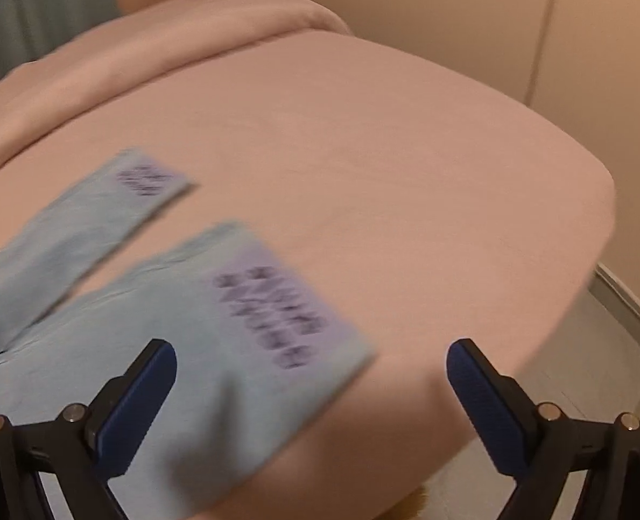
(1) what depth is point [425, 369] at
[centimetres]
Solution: 16.2 cm
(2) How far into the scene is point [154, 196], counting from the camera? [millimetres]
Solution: 254 mm
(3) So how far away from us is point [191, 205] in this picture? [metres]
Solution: 0.246 m
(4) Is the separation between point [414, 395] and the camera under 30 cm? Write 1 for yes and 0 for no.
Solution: 1
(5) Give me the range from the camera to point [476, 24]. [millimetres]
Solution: 560 mm
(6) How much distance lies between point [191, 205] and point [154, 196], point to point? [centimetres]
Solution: 4.3 cm
